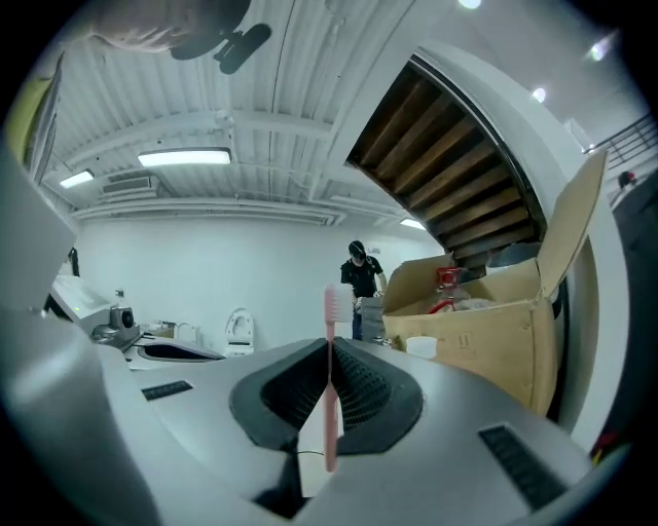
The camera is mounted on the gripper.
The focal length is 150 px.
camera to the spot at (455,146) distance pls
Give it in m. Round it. That's 1.01 m.
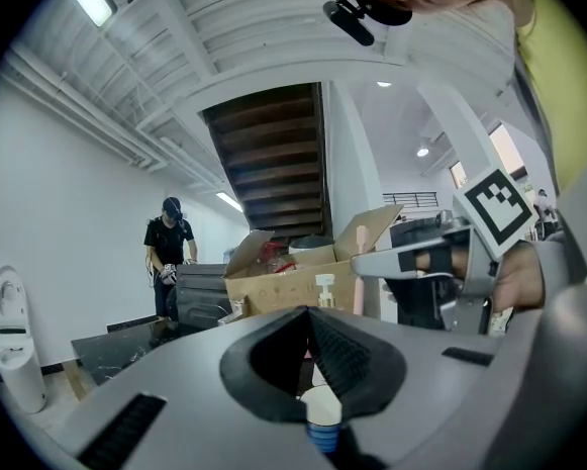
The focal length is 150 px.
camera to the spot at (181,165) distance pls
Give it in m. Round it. That's 2.04 m.
